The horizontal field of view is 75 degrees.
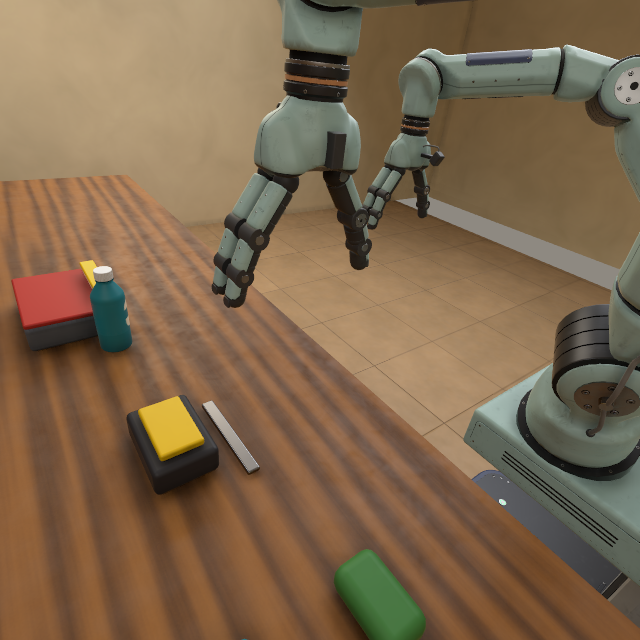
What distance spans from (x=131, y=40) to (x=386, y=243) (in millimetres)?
2281

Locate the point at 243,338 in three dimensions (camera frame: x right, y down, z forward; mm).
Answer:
(-158, 38, 865)

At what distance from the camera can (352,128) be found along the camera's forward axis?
16.16 inches

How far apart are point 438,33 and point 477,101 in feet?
2.454

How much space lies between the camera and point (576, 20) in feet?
11.260

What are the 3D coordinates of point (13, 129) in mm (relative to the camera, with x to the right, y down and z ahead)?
(-1833, -1140, 2498)

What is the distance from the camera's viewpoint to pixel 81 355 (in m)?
0.769

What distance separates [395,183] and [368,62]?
3.448 meters

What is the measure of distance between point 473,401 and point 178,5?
299.2 cm

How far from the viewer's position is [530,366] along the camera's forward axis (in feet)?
7.370

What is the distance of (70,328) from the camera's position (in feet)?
2.550

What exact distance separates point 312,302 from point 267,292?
29.7 centimetres

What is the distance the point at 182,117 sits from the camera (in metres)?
3.017

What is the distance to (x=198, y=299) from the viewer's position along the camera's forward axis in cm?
97.8

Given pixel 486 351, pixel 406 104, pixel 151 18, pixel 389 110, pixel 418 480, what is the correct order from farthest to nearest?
1. pixel 389 110
2. pixel 151 18
3. pixel 486 351
4. pixel 406 104
5. pixel 418 480

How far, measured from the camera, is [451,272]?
319.9 centimetres

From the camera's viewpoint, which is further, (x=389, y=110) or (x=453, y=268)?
(x=389, y=110)

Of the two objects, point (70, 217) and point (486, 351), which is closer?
point (70, 217)

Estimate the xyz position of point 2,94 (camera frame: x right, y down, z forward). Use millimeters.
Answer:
(-1821, -1294, 2396)

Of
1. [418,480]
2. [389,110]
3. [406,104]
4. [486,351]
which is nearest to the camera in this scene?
[418,480]

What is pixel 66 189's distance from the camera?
60.82 inches

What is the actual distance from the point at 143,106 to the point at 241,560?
312.3 centimetres

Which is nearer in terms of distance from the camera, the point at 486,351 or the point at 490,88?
the point at 490,88
